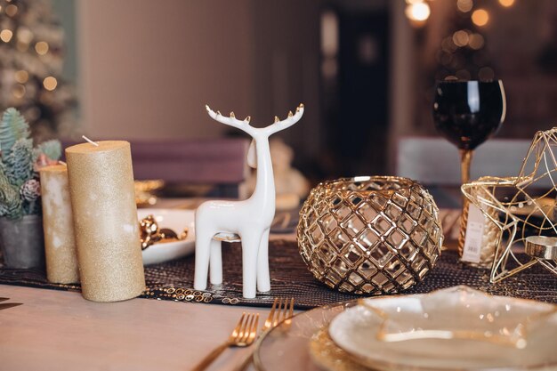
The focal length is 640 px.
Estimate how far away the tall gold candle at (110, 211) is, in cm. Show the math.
Endpoints: (98, 141), (115, 302)
Real size ≈ 19.3 cm
Size in pixels = √((115 - 98)² + (302 - 141)²) = 162 px
Depth = focal length × real size / size in pixels = 640 × 19.3 / 162 = 76.2 cm
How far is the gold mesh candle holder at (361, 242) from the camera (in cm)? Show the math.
Endpoints: (297, 235), (442, 235)
Real size ≈ 17.0 cm
Size in pixels = 442 - 297 = 145 px
Depth = focal length × real size / size in pixels = 640 × 17.0 / 145 = 75.0 cm
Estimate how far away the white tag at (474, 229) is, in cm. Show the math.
Endpoints: (478, 208), (469, 262)
Real size ≈ 7.7 cm
Size in pixels = √((478 - 469)² + (262 - 208)²) = 55 px
Depth = focal length × real size / size in pixels = 640 × 7.7 / 55 = 89.6 cm
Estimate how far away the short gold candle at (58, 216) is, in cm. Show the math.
Endpoints: (52, 164), (64, 284)
Real size ≈ 16.1 cm
Size in pixels = √((64 - 52)² + (284 - 164)²) = 121 px
Depth = focal length × real size / size in pixels = 640 × 16.1 / 121 = 85.2 cm
